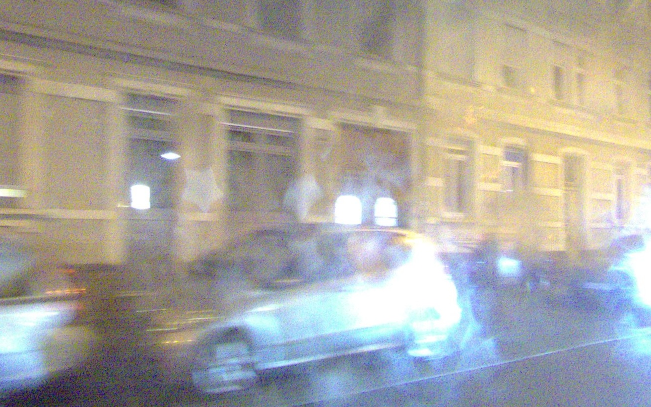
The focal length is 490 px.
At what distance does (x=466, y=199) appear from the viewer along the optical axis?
13.7m

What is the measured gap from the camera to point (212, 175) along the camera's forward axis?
30.1 feet

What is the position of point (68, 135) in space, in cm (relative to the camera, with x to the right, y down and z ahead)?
(-424, -109, 771)

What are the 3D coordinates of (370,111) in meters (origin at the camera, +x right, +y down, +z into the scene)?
(1.00, -2.02, 11.49)

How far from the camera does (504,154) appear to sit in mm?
14878

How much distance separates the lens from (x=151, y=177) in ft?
29.9

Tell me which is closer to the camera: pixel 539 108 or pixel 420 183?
pixel 420 183

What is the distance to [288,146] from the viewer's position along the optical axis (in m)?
10.4

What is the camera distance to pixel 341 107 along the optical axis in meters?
11.0

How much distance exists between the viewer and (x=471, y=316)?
8774mm

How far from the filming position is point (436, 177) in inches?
503

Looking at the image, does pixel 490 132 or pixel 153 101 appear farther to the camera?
pixel 490 132

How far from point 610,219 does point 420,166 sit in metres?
9.12

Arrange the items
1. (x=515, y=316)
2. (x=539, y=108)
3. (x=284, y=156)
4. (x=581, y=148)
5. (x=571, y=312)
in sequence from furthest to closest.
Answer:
(x=581, y=148), (x=539, y=108), (x=284, y=156), (x=571, y=312), (x=515, y=316)

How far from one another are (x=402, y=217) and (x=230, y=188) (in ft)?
14.9

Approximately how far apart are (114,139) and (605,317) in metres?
9.47

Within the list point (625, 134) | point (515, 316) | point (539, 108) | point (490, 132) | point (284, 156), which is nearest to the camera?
point (515, 316)

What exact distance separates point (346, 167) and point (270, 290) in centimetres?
685

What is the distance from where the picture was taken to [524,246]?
10.6 meters

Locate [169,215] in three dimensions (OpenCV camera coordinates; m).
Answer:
(-2.94, 0.21, 8.93)

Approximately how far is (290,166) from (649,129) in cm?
1576

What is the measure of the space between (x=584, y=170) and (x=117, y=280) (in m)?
15.1

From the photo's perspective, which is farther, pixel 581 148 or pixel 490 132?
pixel 581 148
